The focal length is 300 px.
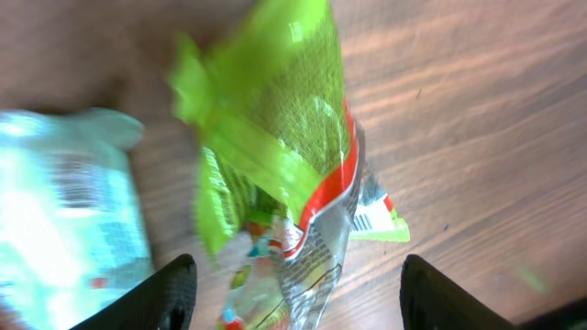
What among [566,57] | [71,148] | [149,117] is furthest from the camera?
[566,57]

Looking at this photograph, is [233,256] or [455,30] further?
[233,256]

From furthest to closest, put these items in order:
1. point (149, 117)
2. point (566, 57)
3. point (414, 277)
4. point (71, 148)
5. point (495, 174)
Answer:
point (495, 174)
point (566, 57)
point (149, 117)
point (71, 148)
point (414, 277)

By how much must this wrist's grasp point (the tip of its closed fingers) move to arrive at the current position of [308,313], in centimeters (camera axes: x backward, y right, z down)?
(-2.6, 0.6, 2.7)

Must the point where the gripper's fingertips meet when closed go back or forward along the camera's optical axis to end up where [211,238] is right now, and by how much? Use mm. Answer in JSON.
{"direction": "forward", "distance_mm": 24}

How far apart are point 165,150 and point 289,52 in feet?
0.287

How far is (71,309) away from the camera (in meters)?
0.145

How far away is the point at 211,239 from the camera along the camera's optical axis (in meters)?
0.120

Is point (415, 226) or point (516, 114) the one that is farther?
point (415, 226)

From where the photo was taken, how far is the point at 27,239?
124 mm

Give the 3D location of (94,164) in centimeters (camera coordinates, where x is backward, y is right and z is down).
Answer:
(-11.7, -7.9, -0.1)

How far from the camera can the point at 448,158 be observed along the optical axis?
195 millimetres

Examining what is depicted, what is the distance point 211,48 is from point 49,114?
78 mm

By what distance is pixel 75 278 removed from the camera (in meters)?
0.138

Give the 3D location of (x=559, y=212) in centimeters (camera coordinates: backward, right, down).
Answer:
(-25.1, 22.5, 3.9)

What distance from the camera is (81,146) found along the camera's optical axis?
0.386 feet

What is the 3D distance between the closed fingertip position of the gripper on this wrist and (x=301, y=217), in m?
0.018

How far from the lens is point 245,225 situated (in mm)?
115

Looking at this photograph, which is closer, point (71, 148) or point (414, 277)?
point (414, 277)

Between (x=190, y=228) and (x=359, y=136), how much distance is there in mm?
114

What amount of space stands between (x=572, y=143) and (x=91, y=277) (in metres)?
0.314

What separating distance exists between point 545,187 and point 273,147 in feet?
0.803

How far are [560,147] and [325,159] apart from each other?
0.211 m

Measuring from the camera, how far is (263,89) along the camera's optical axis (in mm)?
98

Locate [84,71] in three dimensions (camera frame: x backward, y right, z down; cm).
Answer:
(-12.6, -9.0, -4.1)

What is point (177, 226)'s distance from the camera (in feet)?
0.572

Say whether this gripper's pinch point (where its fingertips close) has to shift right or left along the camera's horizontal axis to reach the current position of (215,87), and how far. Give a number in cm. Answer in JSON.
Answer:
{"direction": "left", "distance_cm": 2.5}
